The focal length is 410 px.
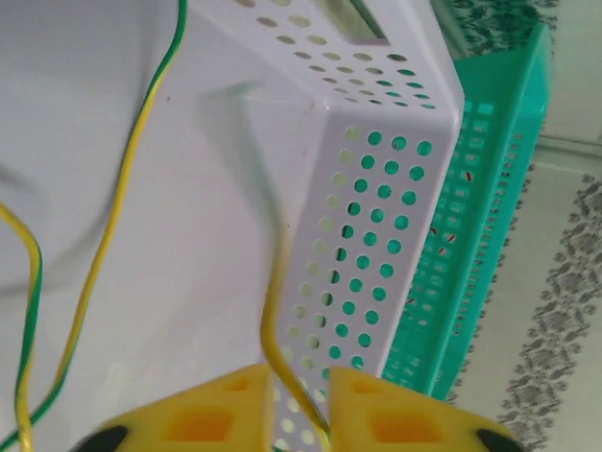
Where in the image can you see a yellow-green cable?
[273,306]

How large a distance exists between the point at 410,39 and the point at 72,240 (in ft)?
0.47

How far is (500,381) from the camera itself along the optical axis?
2.063 feet

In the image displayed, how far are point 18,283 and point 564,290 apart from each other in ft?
2.20

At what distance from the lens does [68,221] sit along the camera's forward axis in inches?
5.46

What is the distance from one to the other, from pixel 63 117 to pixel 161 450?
111mm

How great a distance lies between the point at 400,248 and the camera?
0.24 m

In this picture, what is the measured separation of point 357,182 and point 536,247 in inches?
19.21

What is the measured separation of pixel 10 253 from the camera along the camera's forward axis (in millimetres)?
126

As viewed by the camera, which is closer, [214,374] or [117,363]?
[117,363]

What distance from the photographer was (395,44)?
16.0cm

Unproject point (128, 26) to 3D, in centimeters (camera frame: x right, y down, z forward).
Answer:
(-5.8, -6.7, 13.7)

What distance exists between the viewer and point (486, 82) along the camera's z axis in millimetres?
254

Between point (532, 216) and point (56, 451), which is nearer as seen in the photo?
point (56, 451)

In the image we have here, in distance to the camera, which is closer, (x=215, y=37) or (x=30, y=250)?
(x=30, y=250)

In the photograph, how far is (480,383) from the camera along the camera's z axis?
643 mm

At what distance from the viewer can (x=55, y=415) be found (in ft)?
0.51

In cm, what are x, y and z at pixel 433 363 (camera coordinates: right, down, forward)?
(9.1, 9.4, 27.9)
